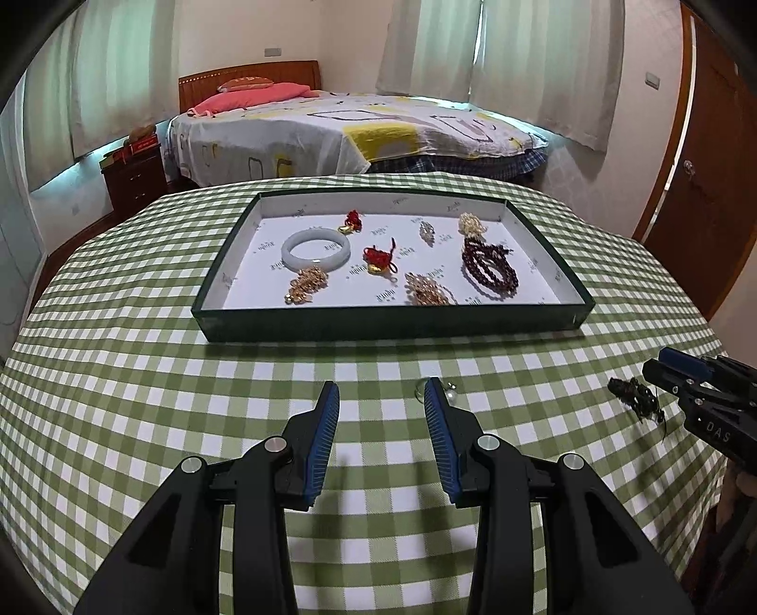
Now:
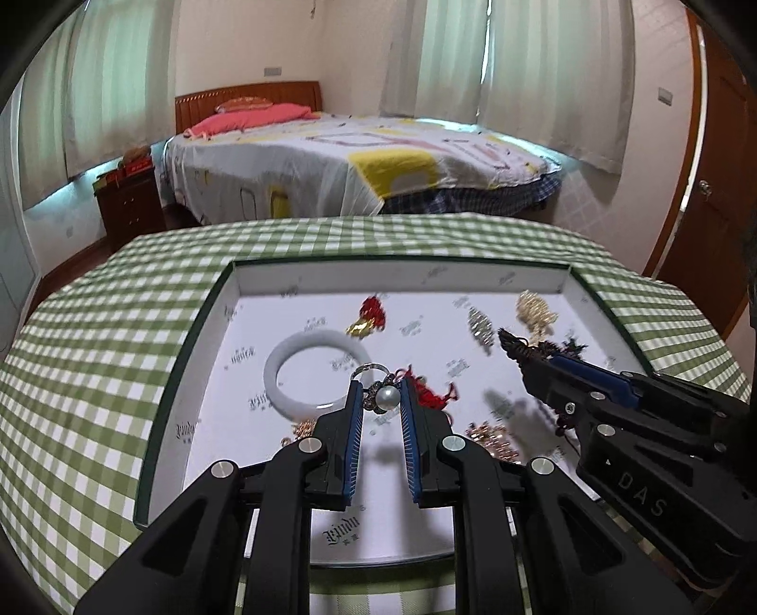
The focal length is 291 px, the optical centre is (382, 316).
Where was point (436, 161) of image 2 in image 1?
[418, 132]
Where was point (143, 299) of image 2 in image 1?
[185, 226]
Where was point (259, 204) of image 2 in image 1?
[266, 170]
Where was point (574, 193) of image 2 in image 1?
[560, 168]
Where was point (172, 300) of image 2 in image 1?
[209, 225]
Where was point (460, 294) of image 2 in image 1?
[418, 216]
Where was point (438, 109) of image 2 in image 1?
[432, 88]
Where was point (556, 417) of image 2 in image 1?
[477, 280]
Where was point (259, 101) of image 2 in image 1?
[261, 81]
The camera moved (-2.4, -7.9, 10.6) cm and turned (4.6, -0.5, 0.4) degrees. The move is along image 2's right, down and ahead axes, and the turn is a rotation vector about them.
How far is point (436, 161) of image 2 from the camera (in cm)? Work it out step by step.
Same point in image 1: (418, 132)
Lens distortion: too large to triangulate
Depth by eye: about 54.2 cm
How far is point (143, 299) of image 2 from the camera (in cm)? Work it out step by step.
Same point in image 1: (185, 226)
Lens distortion: too large to triangulate
Depth by eye: about 22.6 cm
